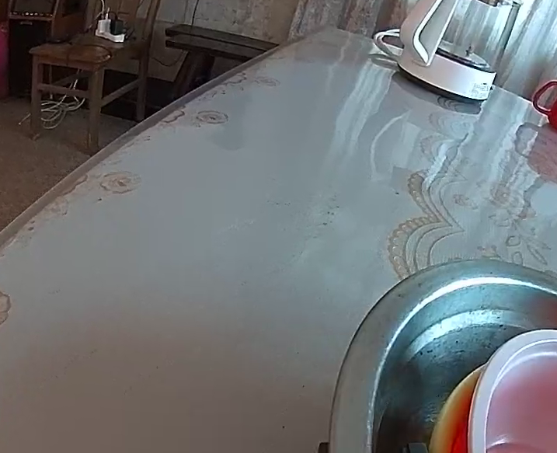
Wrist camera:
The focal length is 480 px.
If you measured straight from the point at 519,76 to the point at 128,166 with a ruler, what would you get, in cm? 176.0 centimetres
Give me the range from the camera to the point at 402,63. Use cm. 61.6 centimetres
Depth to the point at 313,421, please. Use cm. 17.5 centimetres
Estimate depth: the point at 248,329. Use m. 0.209 metres
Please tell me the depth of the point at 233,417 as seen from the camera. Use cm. 17.1 centimetres
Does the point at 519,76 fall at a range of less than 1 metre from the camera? No
